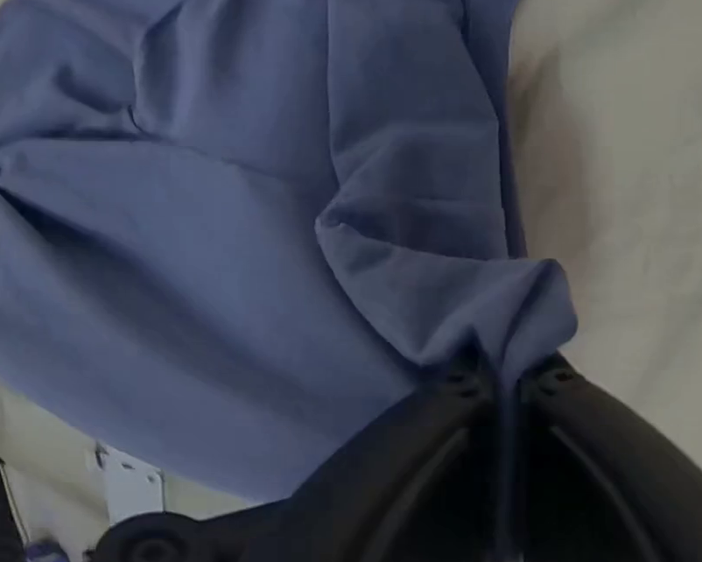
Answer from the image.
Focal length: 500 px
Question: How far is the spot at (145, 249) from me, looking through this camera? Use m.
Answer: 0.224 meters.

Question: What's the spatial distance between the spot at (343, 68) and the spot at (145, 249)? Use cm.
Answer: 12.3 centimeters.

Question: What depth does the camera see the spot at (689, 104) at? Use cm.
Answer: 13.9 centimeters.

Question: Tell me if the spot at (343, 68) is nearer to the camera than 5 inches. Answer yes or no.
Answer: No.

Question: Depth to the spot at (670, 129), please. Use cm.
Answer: 14.2 centimeters.

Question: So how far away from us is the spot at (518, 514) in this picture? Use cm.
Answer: 9.7 centimeters.

